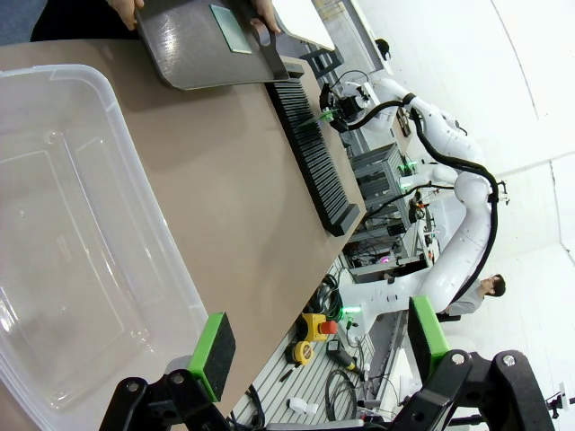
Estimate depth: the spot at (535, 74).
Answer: 2869 millimetres.
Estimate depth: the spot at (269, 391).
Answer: 712 millimetres.
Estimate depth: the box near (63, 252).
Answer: 295 millimetres.
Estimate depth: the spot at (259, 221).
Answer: 622 millimetres.
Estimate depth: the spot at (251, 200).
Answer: 615 millimetres.
